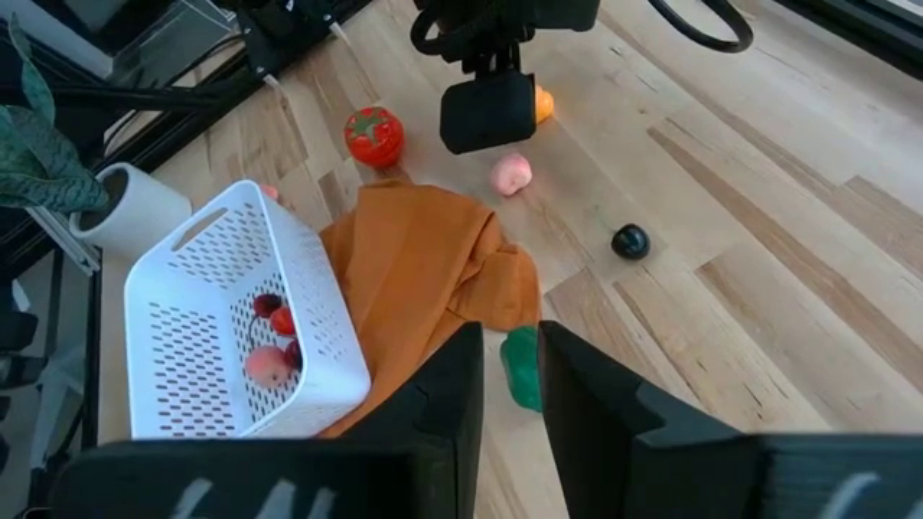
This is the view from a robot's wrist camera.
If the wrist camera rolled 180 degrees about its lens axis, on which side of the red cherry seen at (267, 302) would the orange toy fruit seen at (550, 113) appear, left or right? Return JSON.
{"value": "left"}
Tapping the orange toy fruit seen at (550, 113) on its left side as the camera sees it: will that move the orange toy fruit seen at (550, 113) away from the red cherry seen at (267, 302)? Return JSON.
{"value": "yes"}
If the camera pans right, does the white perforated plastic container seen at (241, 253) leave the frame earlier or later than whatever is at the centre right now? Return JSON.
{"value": "earlier"}
